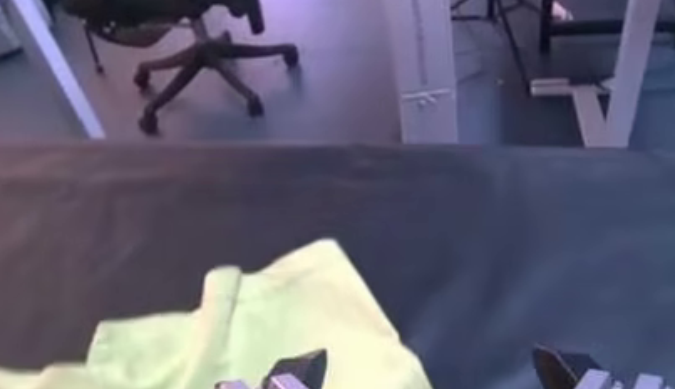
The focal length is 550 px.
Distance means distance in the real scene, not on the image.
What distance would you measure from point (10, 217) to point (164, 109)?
182.4 centimetres

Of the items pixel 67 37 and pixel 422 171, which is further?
pixel 67 37

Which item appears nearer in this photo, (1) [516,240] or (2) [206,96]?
(1) [516,240]

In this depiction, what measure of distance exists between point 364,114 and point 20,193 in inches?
61.71

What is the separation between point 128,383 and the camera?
11.27 inches

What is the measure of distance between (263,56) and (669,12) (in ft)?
5.087

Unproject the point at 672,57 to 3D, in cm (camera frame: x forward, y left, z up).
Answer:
(183.2, -117.5, 48.2)

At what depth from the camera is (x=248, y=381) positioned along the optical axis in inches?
10.78

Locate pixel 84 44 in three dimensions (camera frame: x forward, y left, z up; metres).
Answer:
(2.650, 1.112, 0.661)

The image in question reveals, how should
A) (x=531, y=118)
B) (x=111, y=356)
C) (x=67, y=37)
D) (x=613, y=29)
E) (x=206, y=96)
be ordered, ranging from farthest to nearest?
(x=67, y=37), (x=206, y=96), (x=613, y=29), (x=531, y=118), (x=111, y=356)

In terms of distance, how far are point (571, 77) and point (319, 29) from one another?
114.2cm

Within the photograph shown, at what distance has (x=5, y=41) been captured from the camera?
101.79 inches

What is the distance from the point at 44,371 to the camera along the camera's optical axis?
30.4 cm

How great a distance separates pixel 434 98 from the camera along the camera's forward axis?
106.0 cm

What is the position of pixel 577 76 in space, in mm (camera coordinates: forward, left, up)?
(1824, -818, 404)

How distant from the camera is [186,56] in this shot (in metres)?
2.088

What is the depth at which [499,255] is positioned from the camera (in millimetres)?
303

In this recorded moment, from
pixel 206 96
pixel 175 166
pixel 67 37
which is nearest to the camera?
pixel 175 166

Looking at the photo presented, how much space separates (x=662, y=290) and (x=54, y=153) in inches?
17.50

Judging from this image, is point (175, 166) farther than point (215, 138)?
No

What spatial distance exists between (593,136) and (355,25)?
4.105 ft

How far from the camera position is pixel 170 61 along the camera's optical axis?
2177mm

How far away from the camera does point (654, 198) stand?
1.028ft
